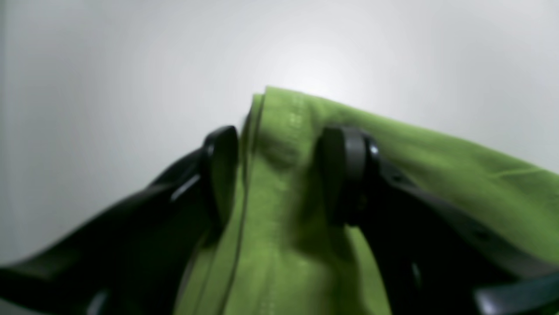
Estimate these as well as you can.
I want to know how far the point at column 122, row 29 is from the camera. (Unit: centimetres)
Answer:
15.1 cm
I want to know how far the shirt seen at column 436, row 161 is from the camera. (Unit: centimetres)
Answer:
12.8 cm
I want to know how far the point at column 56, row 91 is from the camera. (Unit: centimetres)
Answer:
13.4 cm
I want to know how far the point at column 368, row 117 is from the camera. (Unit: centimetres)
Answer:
12.9 cm
